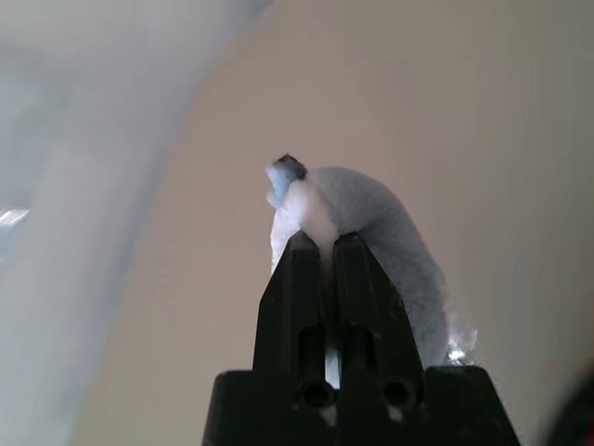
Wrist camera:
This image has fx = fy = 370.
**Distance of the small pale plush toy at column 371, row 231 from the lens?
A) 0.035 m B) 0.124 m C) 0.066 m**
B

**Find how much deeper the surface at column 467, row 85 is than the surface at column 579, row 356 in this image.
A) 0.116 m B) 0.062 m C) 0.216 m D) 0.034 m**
A

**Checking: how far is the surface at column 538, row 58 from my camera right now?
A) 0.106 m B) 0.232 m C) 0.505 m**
B

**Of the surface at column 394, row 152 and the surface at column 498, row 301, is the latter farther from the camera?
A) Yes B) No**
B

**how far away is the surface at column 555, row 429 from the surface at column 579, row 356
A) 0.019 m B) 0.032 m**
B

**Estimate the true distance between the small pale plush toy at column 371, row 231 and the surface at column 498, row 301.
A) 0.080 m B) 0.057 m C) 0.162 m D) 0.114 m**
D

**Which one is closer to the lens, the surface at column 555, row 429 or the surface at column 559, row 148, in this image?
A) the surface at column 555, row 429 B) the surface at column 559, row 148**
A

